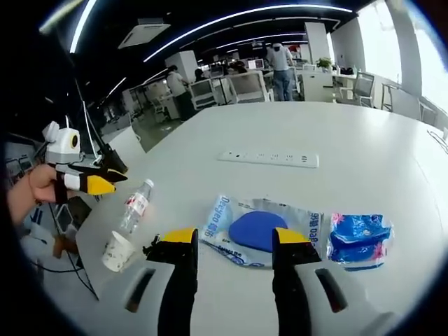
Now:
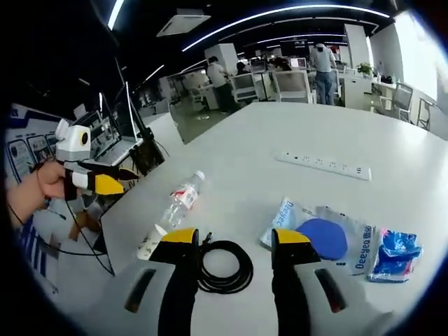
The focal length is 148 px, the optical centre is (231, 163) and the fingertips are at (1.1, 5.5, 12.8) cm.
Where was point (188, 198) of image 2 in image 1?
[139, 205]
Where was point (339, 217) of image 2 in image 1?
[278, 207]
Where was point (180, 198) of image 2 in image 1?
[132, 206]
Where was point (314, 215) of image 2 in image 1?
[252, 209]
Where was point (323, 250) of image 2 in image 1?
[261, 243]
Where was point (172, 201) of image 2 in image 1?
[126, 210]
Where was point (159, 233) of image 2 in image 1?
[116, 239]
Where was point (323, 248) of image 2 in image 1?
[261, 241]
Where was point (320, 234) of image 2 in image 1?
[257, 226]
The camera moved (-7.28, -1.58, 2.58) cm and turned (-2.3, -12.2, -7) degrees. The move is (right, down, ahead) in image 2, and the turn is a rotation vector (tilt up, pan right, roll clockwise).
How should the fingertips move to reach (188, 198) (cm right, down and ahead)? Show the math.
Same point in image 1: (139, 205)
Lens distortion: too large to triangulate
Depth ~ 33.9 cm
Right of the camera ~ -10.3 cm
Down from the camera ~ 8.5 cm
From the fingertips = (right, down, depth) - fingertips = (-10.3, 8.5, 33.9) - (1.1, 5.5, 12.8) = (-11.4, 3.0, 21.1) cm
Is that point where the fingertips would close? no
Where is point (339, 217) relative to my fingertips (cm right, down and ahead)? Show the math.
Same point in image 1: (278, 207)
Lens distortion: too large to triangulate
Depth ~ 21.2 cm
Right of the camera ~ 20.5 cm
Down from the camera ~ 10.3 cm
From the fingertips = (right, down, depth) - fingertips = (20.5, 10.3, 21.2) - (1.1, 5.5, 12.8) = (19.4, 4.8, 8.4) cm
Is that point where the fingertips would close? no
